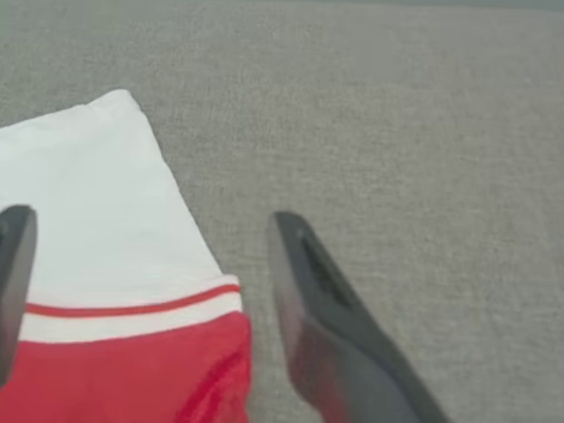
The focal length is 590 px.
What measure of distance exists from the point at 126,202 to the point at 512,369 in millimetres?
149

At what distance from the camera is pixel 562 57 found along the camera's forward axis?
331 mm

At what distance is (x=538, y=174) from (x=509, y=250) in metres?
0.04

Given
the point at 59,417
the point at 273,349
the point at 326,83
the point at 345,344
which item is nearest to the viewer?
the point at 345,344

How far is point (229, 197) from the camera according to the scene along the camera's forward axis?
0.24 metres

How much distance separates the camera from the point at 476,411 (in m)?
0.20

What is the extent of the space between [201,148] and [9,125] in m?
0.09

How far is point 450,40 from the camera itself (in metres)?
0.33

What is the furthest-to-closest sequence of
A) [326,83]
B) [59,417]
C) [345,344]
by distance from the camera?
[326,83] > [59,417] > [345,344]

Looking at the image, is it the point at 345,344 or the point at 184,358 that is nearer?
the point at 345,344

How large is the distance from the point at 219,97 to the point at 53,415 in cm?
16.6

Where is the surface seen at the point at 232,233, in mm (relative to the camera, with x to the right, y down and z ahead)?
(-20, 9, 232)

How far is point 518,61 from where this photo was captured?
1.069 ft

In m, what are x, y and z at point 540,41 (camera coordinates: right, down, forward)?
(0.134, -0.090, 0.341)

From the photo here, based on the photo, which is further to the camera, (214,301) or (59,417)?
(214,301)

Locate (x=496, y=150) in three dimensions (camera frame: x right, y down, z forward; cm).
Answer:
(9.0, -2.7, 27.7)

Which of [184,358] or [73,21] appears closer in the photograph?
[184,358]

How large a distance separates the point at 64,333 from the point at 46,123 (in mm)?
110

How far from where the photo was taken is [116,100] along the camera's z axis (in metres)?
0.27

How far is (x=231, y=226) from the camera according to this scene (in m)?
0.23

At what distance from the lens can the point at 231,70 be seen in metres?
0.30

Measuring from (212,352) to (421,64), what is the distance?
19.4cm

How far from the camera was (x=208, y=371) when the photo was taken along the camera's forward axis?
0.19m
